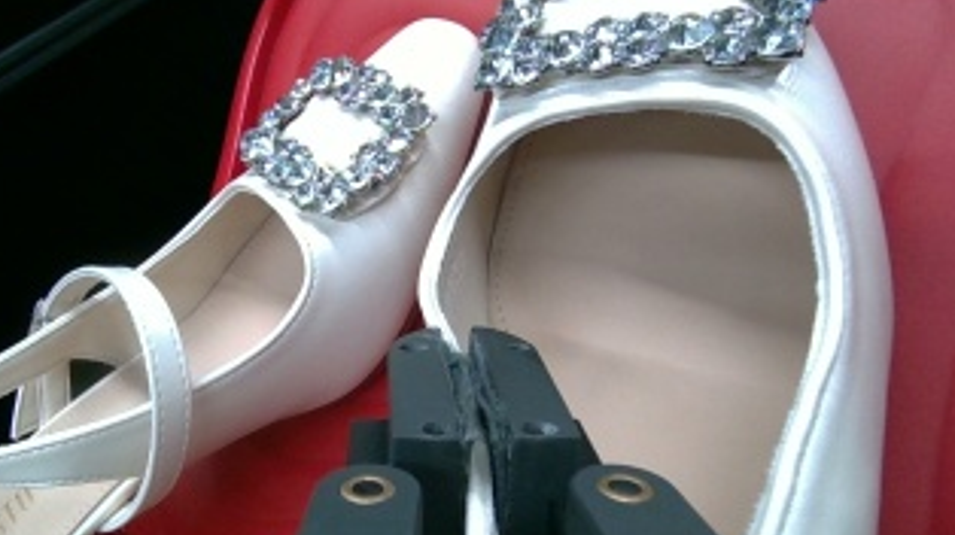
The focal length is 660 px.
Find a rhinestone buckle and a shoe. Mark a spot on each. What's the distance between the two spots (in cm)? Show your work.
Rhinestone buckle: pixel (329, 189), depth ≈ 16.4 cm
Shoe: pixel (269, 302), depth ≈ 20.7 cm
Offset in the image plane ≈ 3.4 cm
Depth offset = 20.7 − 16.4 = 4.3 cm
Total distance = √(offset in the image plane² + depth offset²) = √(3.4² + 4.3²) = 5.5 cm
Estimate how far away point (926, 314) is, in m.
0.121
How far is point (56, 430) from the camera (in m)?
0.200
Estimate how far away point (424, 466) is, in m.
0.079
